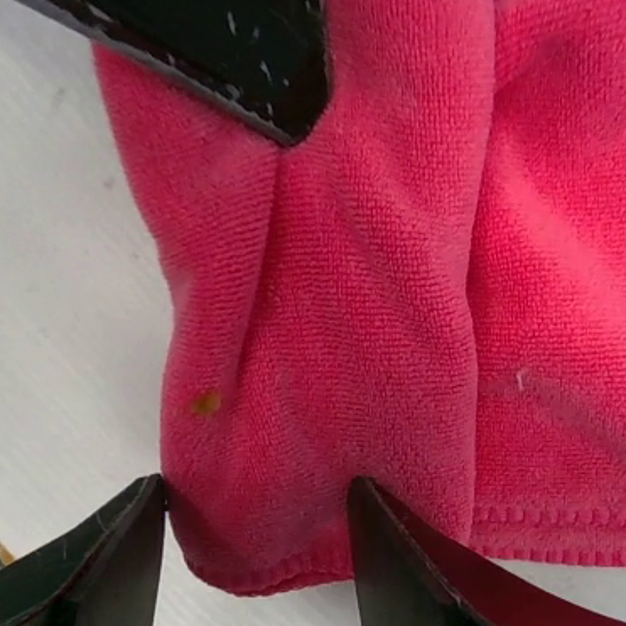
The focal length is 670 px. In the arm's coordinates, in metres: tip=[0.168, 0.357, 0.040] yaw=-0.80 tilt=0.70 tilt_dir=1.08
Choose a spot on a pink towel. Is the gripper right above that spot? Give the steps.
Pink towel: at (496, 297)
Going straight down, the gripper lands at: (255, 493)
Offset right in the picture: about 0.050 m
Offset up in the picture: about 0.044 m
Picture right, in the arm's axes = (cos(yaw), sin(yaw)) = (cos(-0.80), sin(-0.80)) = (0.697, -0.717)
Picture up, in the arm's axes = (-sin(yaw), cos(yaw)) = (0.717, 0.697)
Move = offset right * picture right + offset up * picture up = 0.050 * (0.697, -0.717) + 0.044 * (0.717, 0.697) = (0.066, -0.005) m
Target = tip + move = (0.168, 0.357) + (0.066, -0.005) = (0.234, 0.352) m
Distance to move = sqrt(0.066^2 + (-0.005)^2) = 0.066 m
Lined up (within 0.02 m)? 0.066 >= 0.02, so no
